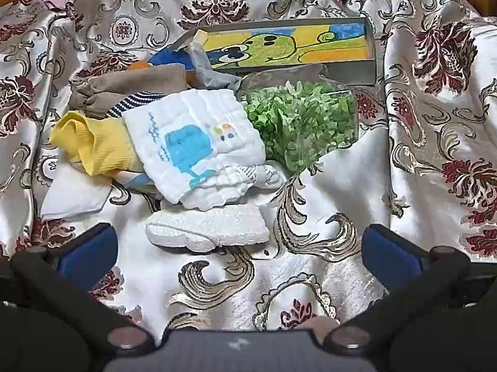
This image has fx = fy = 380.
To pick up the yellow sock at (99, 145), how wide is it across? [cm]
It measures about 4.9 cm.
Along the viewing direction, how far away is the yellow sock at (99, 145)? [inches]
Close to 12.3 in.
